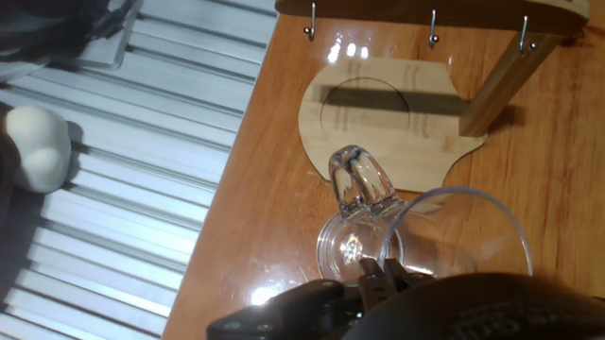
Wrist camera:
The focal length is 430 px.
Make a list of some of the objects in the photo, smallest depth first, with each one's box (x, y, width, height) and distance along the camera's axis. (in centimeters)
- wooden mug rack: [275, 0, 315, 192], 27.4 cm
- white rounded object: [4, 106, 67, 88], 43.1 cm
- black plastic object: [0, 0, 134, 61], 44.5 cm

